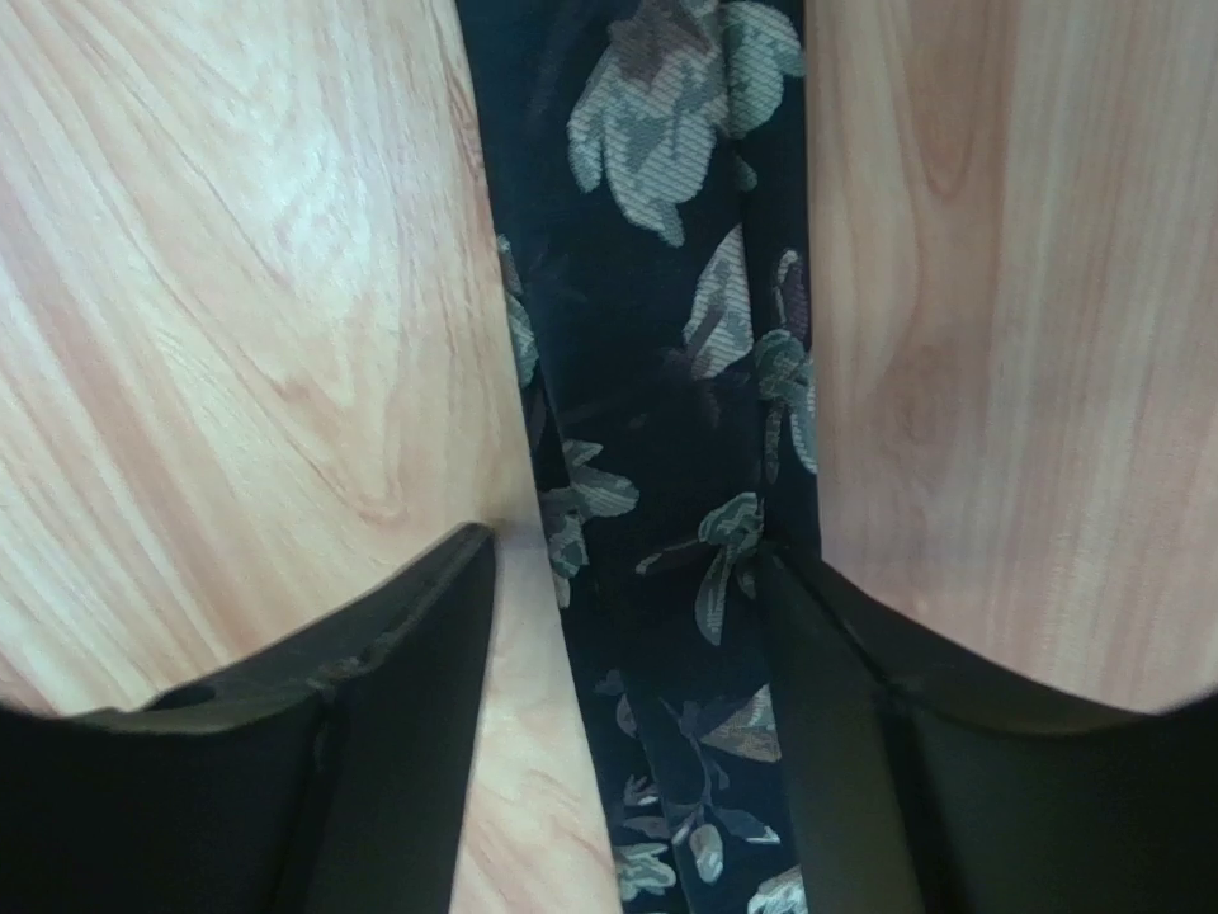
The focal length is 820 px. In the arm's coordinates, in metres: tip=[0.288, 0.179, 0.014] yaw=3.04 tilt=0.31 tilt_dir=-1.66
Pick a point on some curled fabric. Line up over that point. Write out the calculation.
Curled fabric: pixel (637, 93)
Where the gripper would land: (626, 548)
Error right in the picture ~ 0.002 m
Error up in the picture ~ 0.078 m
Picture right, in the arm's axes = (cos(yaw), sin(yaw)) = (cos(3.04), sin(3.04)) = (-0.995, 0.101)
Picture up, in the arm's axes = (-sin(yaw), cos(yaw)) = (-0.101, -0.995)
Move = error right * picture right + error up * picture up = 0.002 * (-0.995, 0.101) + 0.078 * (-0.101, -0.995) = (-0.010, -0.077) m
Goal = tip + move = (0.288, 0.179) + (-0.010, -0.077) = (0.278, 0.102) m
Distance to move = sqrt((-0.010)**2 + (-0.077)**2) = 0.078 m
Already lined up (within 0.02 m)? 0.078 >= 0.02, so no
